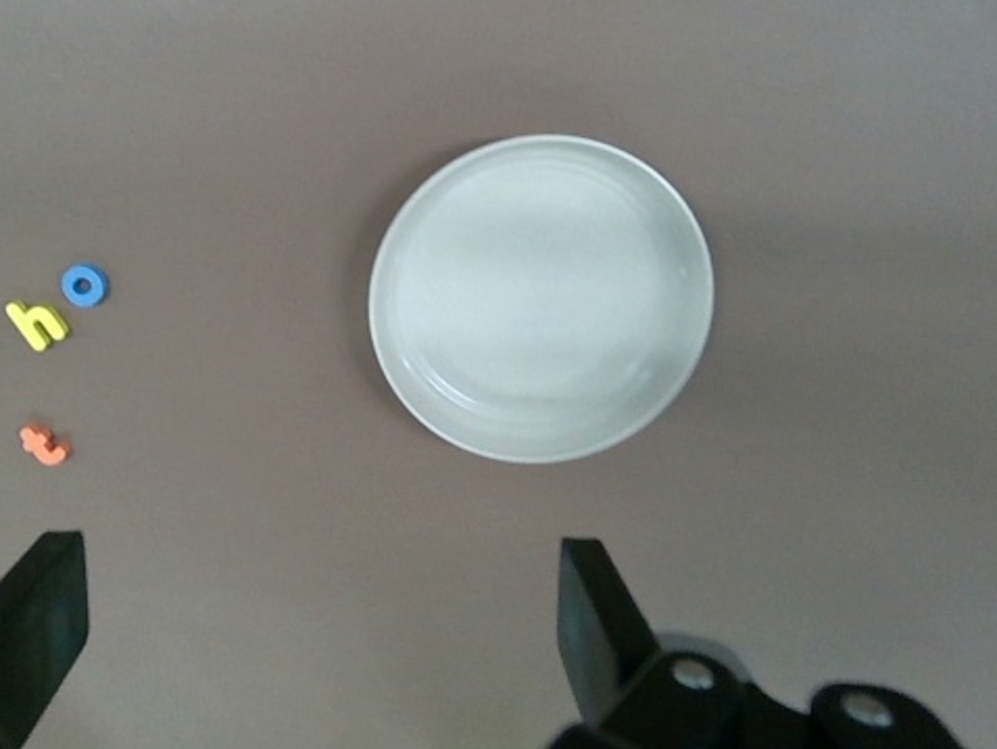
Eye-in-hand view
Measured sideways from the fingers, the position of the plate at pixel (x=541, y=291) is 10.9 cm right.
In the gripper's frame, the plate at pixel (x=541, y=291) sits relative to its pointing line, up or down, at 0.5 cm up.
Measured along the approach axis, the fingertips are short of the plate at pixel (x=541, y=291) by 32.4 cm.
